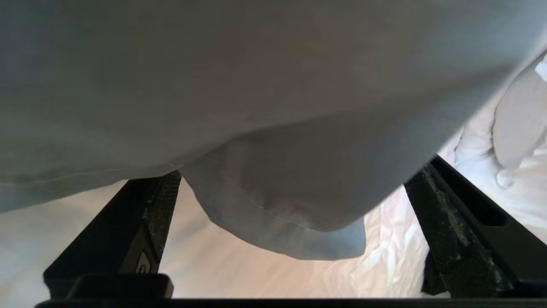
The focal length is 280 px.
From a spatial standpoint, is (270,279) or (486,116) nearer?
(270,279)

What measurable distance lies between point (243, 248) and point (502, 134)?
37.01 inches

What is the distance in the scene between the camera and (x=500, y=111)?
80.0 cm

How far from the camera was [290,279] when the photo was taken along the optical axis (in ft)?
0.966

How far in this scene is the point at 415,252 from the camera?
814mm

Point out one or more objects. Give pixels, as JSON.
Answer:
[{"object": "pillow", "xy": [281, 222]}]

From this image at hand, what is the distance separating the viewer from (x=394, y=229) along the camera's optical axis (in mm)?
555

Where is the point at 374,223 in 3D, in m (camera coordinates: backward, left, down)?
(-0.461, -0.167, 0.113)

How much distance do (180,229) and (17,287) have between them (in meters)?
0.076

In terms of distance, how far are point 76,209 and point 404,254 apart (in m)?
0.735

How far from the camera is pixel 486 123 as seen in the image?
2.819 feet

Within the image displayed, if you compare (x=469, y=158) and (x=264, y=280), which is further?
(x=469, y=158)

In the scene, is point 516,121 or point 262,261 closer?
point 262,261

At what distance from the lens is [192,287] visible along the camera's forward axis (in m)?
0.192

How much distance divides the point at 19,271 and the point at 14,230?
1.9 cm

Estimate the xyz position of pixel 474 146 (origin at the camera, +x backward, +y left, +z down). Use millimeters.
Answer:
(-921, -670, -30)

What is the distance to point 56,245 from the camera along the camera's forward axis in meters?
0.126

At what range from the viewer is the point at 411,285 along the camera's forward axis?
893 millimetres
